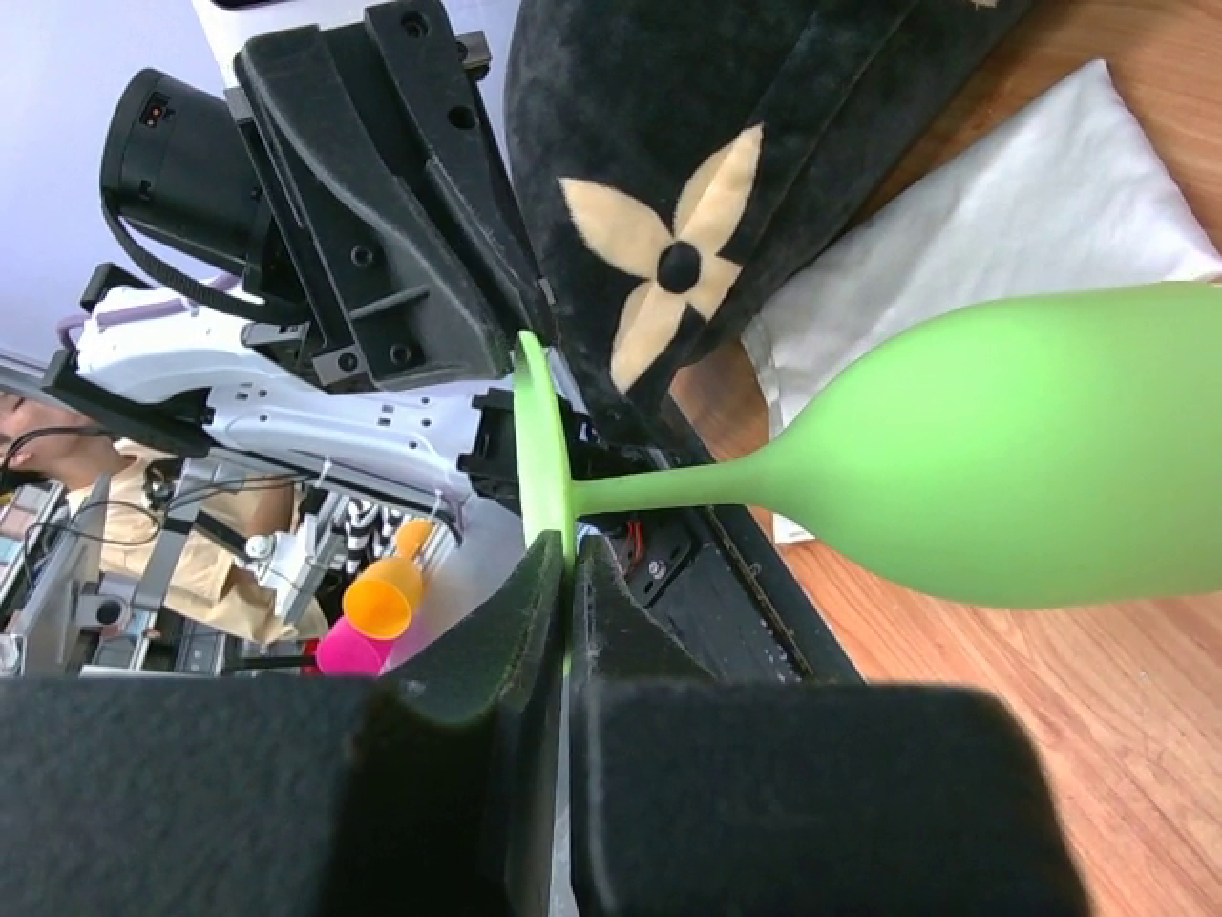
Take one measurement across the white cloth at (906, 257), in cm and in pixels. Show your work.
Physical span ≈ 22.4 cm
Edges: (761, 309), (1163, 167)
Span in the image = √((1163 − 761)² + (309 − 167)²) = 426 px
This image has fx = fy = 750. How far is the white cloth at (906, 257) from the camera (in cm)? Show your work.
Depth = focal length × physical span / span in the image = 750 × 22.4 / 426 = 39.4 cm
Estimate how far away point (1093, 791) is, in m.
0.29
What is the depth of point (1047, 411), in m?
0.15
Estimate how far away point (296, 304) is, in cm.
32.3
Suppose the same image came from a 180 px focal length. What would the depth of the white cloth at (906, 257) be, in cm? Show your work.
Depth = focal length × physical span / span in the image = 180 × 22.4 / 426 = 9.5 cm
